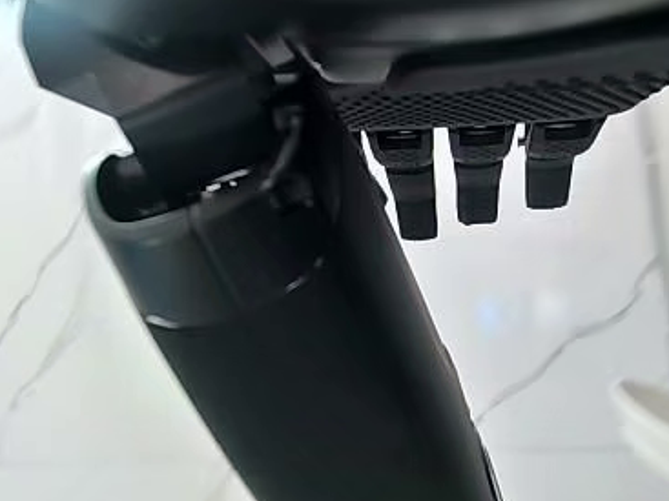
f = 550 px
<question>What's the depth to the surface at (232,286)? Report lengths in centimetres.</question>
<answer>6</answer>
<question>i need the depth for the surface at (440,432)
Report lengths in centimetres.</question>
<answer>8</answer>
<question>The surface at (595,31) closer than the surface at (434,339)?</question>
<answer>yes</answer>
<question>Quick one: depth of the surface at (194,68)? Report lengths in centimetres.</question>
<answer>6</answer>
